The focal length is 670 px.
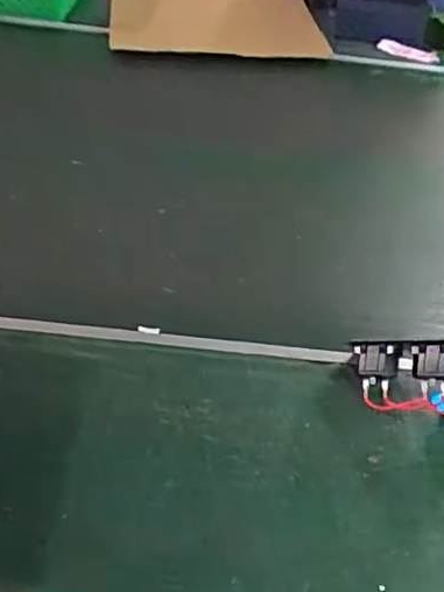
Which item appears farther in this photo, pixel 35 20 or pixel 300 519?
pixel 35 20

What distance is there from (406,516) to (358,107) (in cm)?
94.9

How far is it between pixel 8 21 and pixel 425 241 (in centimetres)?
88.3

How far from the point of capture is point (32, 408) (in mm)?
588

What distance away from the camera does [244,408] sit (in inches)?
23.55

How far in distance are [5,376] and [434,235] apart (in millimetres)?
591

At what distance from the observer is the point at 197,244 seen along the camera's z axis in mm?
879

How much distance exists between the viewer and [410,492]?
21.05 inches

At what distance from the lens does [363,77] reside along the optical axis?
1309 mm

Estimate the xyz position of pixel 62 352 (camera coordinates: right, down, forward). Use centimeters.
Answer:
(-15.0, 5.4, 63.6)

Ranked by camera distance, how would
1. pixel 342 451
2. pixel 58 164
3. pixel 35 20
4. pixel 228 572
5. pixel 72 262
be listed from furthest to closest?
pixel 35 20
pixel 72 262
pixel 58 164
pixel 342 451
pixel 228 572

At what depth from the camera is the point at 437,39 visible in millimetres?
1349

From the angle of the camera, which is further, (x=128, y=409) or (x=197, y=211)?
(x=197, y=211)

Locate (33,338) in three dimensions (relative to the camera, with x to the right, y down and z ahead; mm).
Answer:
(-182, 42, 656)

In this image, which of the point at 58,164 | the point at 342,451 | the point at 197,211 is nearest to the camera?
the point at 342,451

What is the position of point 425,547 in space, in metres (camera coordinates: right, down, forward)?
(0.159, 0.195, 0.495)

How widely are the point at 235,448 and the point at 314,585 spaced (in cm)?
13.9

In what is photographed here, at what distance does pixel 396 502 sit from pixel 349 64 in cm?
100.8

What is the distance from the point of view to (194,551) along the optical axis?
48.4 centimetres

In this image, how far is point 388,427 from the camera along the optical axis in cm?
58.5

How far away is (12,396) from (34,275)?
559 millimetres

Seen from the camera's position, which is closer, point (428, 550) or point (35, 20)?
point (428, 550)

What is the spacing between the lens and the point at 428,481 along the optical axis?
54.3cm
